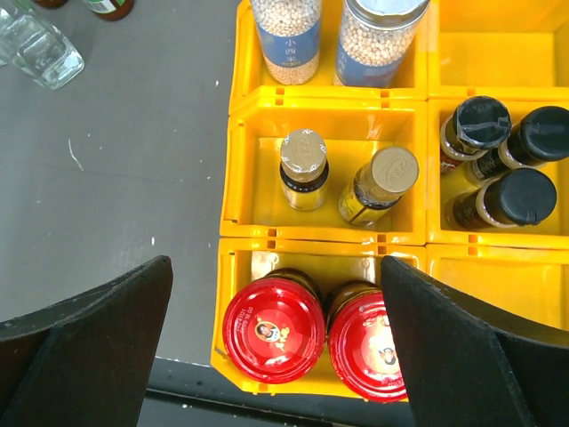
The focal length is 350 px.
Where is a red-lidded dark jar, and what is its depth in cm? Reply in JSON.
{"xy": [273, 319], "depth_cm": 21.7}
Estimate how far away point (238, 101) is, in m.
0.33
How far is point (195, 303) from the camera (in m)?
0.36
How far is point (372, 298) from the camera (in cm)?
21.6
